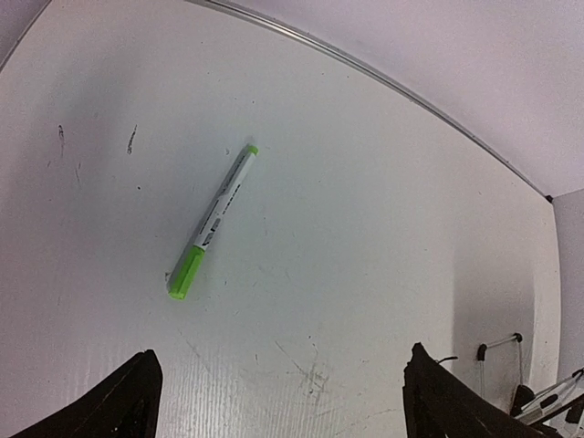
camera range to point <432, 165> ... 15.4 inches
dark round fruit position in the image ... dark round fruit not found
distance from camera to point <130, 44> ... 9.7 inches
